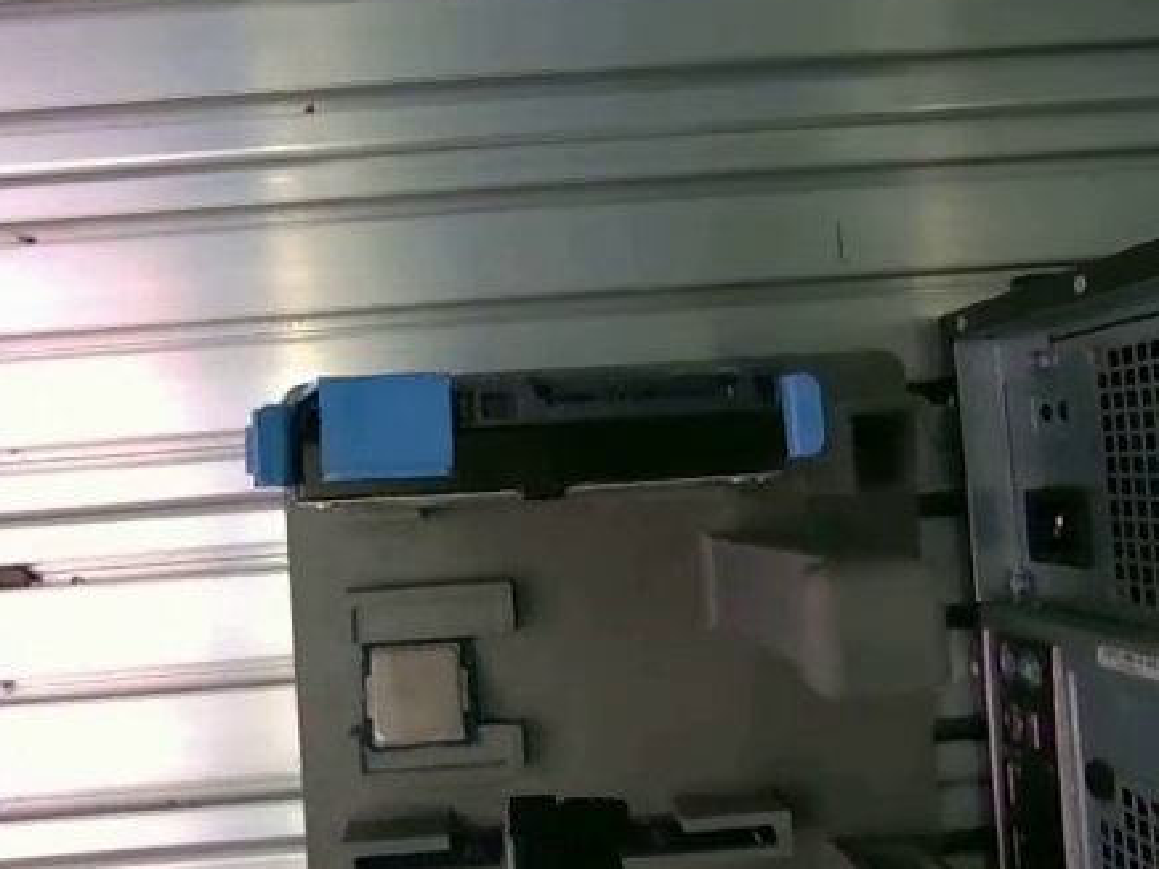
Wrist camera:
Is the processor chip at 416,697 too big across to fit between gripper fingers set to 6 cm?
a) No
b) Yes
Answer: a) No
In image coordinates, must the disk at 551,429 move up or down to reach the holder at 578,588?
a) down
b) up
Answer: a) down
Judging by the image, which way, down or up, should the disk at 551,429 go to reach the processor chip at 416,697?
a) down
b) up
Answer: a) down
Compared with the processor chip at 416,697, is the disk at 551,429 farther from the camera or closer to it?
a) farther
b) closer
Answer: b) closer
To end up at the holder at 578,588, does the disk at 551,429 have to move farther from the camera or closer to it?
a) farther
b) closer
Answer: a) farther
